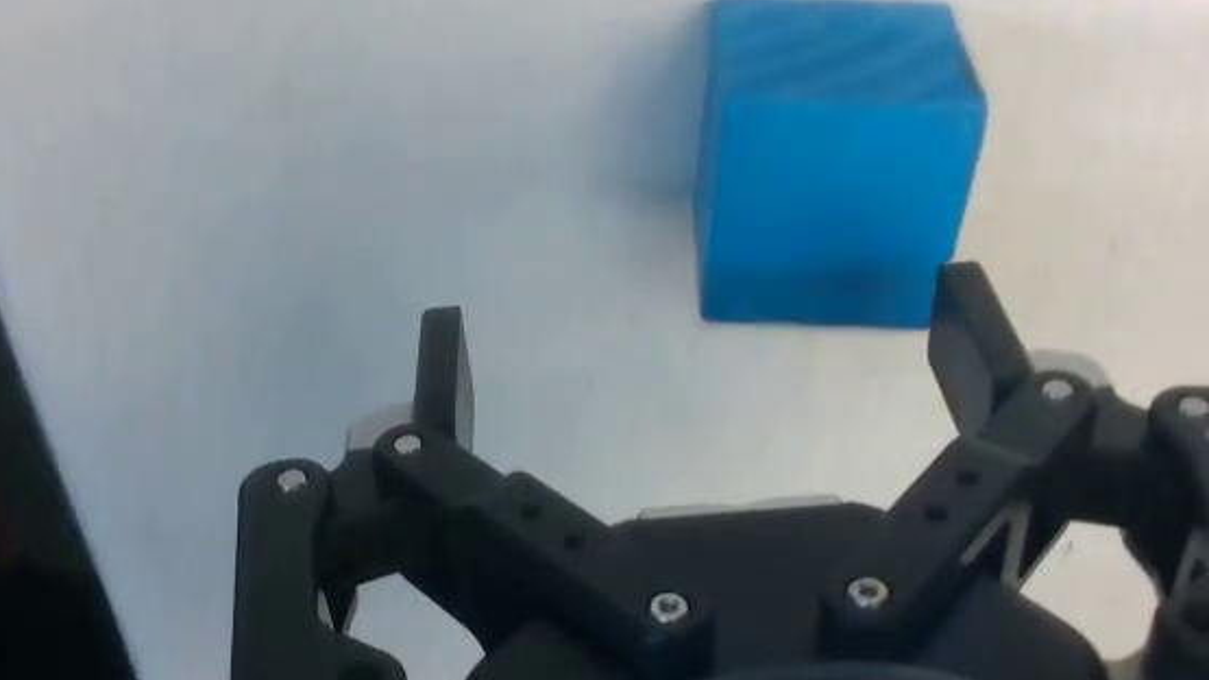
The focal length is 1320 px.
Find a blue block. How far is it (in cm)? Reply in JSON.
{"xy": [844, 127], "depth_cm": 24.9}
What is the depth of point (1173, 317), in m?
0.32
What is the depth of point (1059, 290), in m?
0.32
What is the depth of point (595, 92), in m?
0.30
